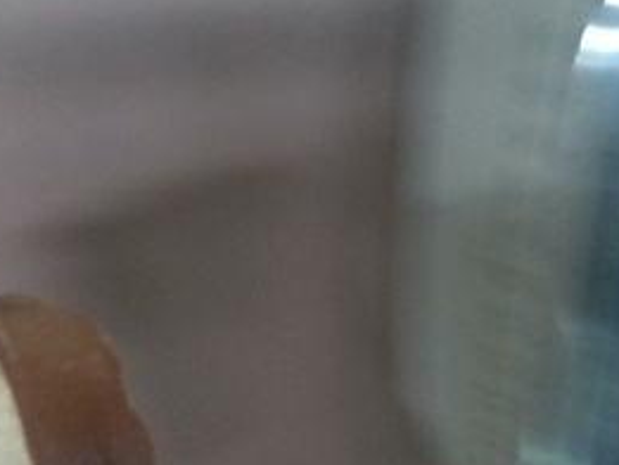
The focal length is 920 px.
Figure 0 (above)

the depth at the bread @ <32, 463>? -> 13.9 centimeters
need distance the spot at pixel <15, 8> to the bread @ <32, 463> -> 27.7 centimeters
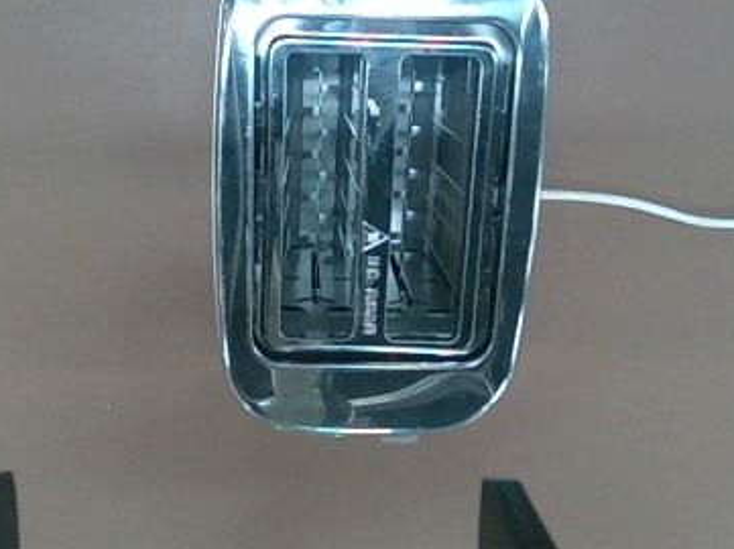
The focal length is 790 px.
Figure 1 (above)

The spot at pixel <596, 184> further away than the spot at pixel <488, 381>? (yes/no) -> yes
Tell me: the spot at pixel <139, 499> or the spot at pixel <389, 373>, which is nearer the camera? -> the spot at pixel <389, 373>
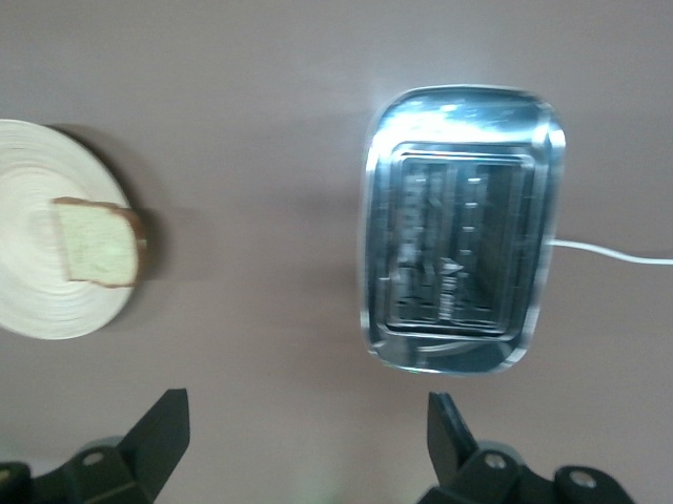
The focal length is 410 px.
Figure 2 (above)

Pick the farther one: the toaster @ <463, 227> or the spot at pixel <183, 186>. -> the spot at pixel <183, 186>
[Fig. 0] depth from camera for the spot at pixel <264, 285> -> 42.1 centimeters
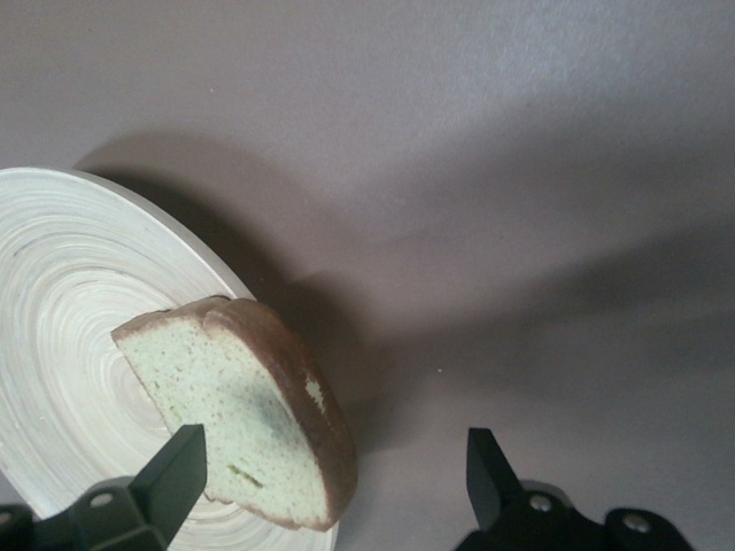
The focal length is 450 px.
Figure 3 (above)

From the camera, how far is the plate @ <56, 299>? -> 27.8 centimeters
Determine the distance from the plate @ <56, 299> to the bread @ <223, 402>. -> 16.2 centimeters
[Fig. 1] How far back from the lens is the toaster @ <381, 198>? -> 38.5 centimeters
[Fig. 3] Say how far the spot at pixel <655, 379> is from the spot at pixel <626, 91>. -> 10.9 centimeters
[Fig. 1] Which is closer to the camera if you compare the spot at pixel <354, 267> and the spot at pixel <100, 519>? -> the spot at pixel <354, 267>
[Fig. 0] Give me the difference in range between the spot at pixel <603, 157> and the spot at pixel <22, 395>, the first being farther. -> 8.4 centimeters
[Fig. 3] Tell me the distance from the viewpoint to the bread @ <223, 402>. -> 19.5 centimeters
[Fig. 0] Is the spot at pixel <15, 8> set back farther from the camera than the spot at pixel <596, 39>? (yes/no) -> yes
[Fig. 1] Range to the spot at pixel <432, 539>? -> 64.6 centimeters
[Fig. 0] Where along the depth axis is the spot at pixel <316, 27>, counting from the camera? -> 39.0 centimeters
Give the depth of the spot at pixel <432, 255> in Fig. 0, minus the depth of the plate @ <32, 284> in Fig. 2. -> -19.2 centimeters
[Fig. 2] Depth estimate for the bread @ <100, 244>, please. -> 52.7 centimeters
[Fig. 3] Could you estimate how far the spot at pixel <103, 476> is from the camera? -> 32.9 centimeters
